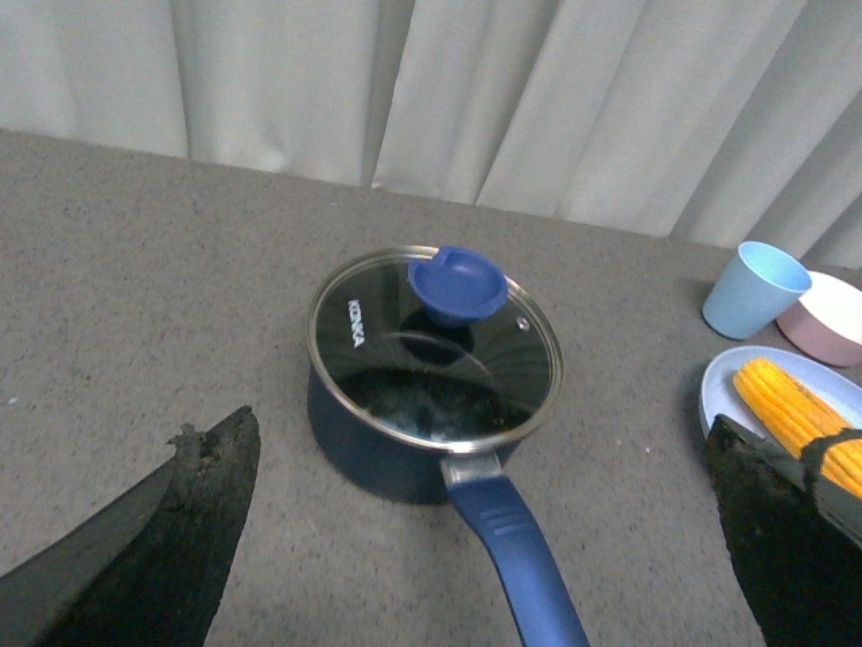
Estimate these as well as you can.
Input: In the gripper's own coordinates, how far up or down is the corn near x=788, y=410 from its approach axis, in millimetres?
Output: down: 207
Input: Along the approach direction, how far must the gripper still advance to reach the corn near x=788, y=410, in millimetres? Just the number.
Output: 271
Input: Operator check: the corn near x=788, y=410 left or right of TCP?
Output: right
